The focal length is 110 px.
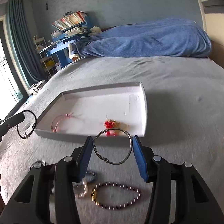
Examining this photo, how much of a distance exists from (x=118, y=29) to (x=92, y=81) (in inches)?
35.49

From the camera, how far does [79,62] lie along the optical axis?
0.828 metres

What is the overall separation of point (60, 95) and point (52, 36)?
1880mm

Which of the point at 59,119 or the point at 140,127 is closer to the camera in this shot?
the point at 140,127

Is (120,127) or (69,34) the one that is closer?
(120,127)

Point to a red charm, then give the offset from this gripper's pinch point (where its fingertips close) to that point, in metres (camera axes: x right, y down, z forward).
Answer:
(109, 124), offset (-0.005, -0.011, 0.089)

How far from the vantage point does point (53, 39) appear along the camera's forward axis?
139.8 cm

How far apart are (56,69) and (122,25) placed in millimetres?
1557

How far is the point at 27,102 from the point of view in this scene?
57.17 inches

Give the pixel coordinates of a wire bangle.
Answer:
(112, 146)

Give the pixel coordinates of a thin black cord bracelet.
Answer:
(26, 124)

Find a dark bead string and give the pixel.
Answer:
(118, 196)

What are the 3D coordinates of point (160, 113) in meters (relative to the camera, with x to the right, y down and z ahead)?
(0.115, 0.004, 0.233)

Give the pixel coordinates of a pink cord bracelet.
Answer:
[58, 120]

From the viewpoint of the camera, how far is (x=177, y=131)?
0.605ft

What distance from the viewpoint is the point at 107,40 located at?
2.827 feet

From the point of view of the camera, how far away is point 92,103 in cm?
32.0

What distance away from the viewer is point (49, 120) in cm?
30.0

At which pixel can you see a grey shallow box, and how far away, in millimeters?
(145, 110), 202 millimeters

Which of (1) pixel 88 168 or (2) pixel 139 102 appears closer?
(1) pixel 88 168

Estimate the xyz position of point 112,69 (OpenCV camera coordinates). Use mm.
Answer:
(0, -233, 548)

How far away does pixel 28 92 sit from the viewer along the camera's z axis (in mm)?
1588

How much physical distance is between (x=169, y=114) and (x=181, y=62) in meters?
0.509
